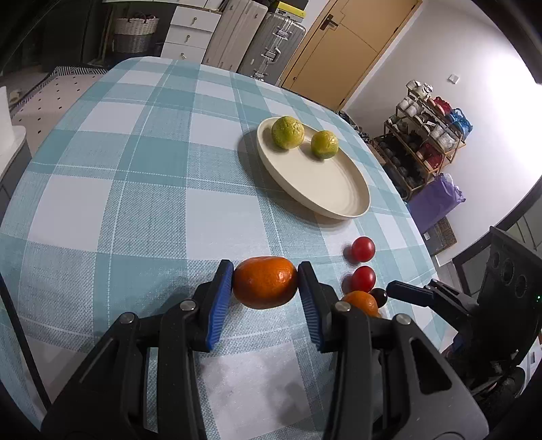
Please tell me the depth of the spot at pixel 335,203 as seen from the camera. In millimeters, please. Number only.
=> 309
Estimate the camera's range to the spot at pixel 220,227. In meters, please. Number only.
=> 0.201
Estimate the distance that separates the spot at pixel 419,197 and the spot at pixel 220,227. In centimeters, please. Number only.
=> 184.4
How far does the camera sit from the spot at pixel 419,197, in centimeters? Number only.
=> 143.1
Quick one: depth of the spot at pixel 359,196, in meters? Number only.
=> 0.341
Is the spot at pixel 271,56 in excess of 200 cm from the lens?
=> No
